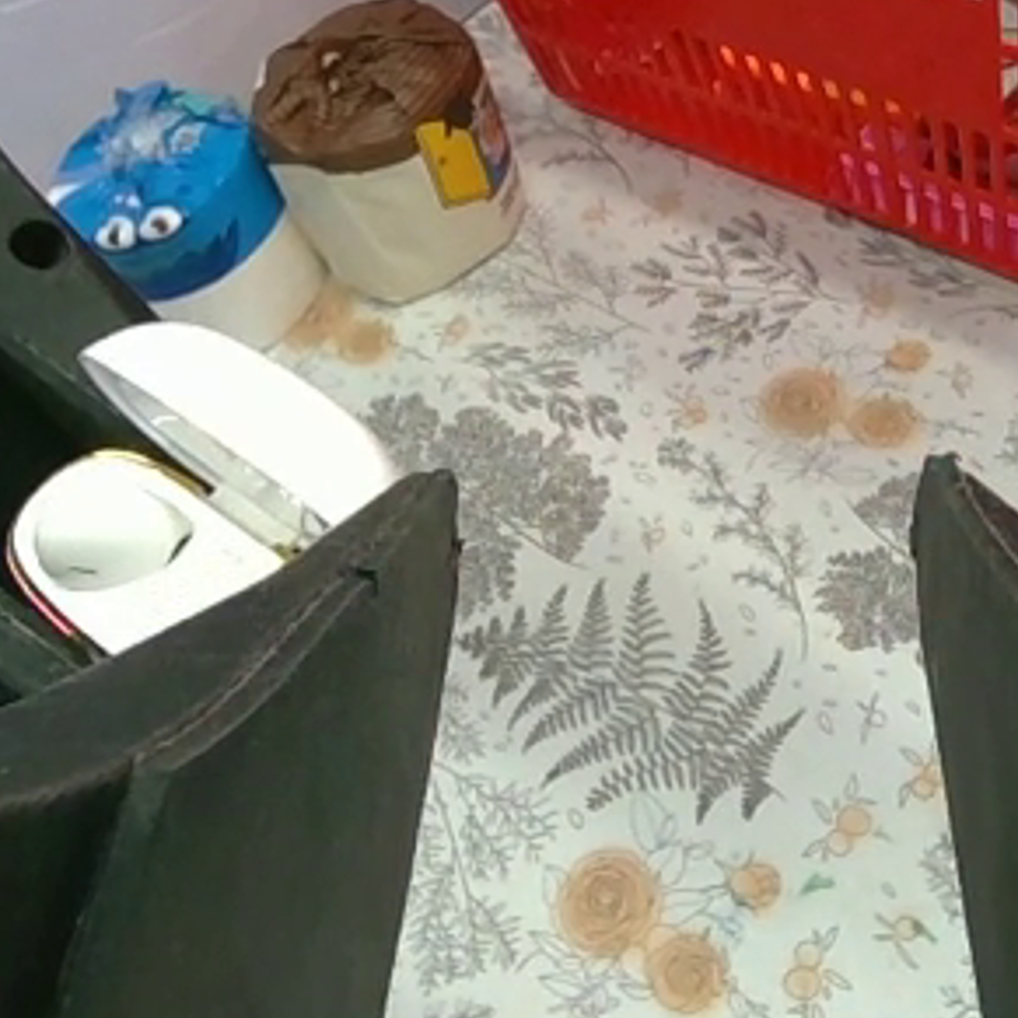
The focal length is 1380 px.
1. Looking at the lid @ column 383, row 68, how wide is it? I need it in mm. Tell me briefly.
I'd put it at 111 mm.
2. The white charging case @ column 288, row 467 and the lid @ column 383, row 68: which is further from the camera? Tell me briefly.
That would be the lid.
